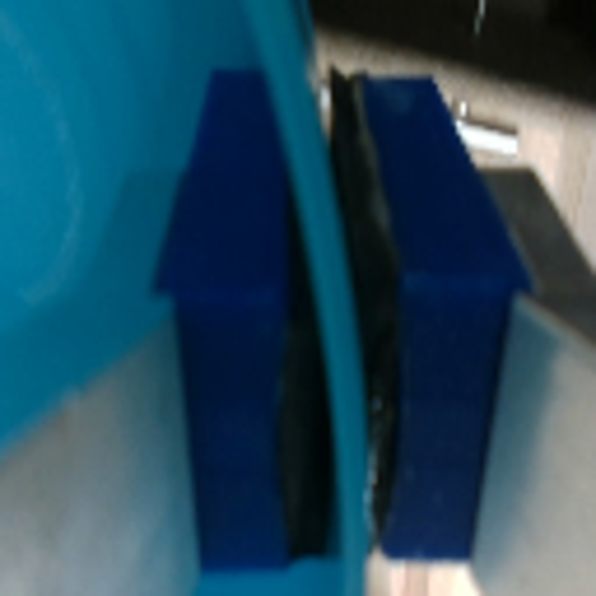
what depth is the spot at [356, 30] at Its depth is about 59.7 centimetres.
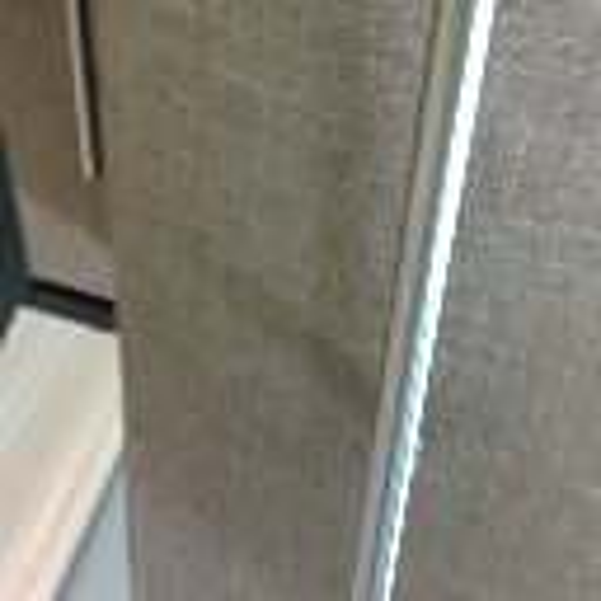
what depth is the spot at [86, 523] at Its depth is about 71.5 centimetres.
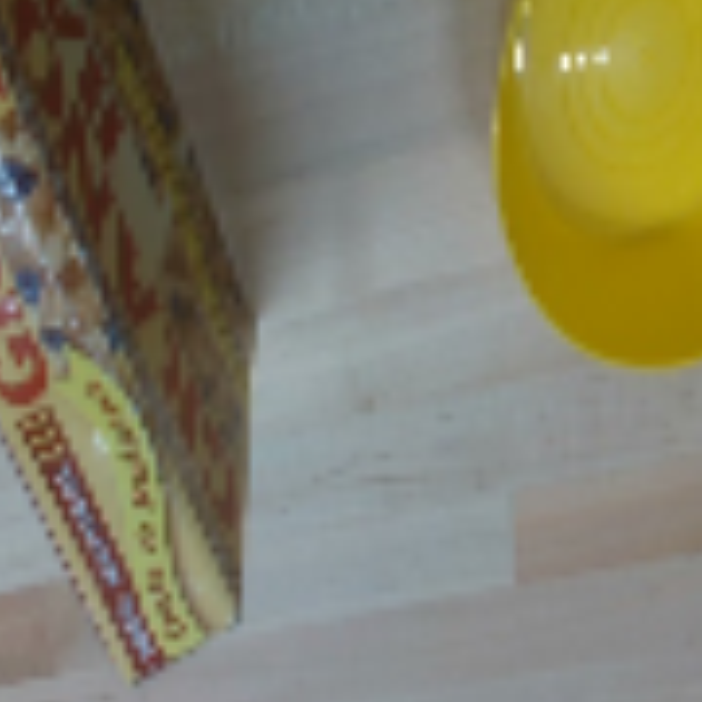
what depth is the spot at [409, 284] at Its depth is about 35.8 centimetres.
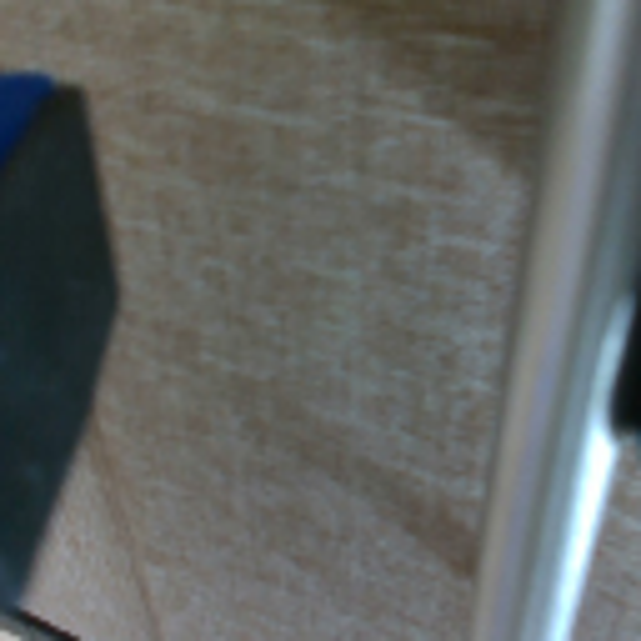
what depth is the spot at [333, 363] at Its depth is about 39.6 centimetres.
